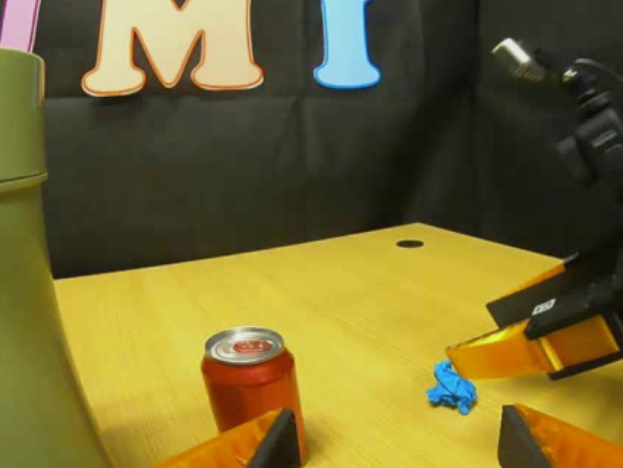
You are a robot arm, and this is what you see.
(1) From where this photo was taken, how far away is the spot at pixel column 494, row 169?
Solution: Depth: 1061 mm.
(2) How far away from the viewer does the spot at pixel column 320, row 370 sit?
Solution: 414 mm or so.
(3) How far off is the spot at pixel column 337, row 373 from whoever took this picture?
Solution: About 406 mm.
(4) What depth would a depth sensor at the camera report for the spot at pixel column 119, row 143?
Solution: Its depth is about 705 mm.
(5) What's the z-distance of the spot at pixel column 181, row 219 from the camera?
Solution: Looks like 783 mm.
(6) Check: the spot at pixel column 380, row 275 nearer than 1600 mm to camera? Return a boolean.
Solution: True
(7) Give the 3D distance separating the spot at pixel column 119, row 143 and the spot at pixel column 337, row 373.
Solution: I'd say 545 mm.
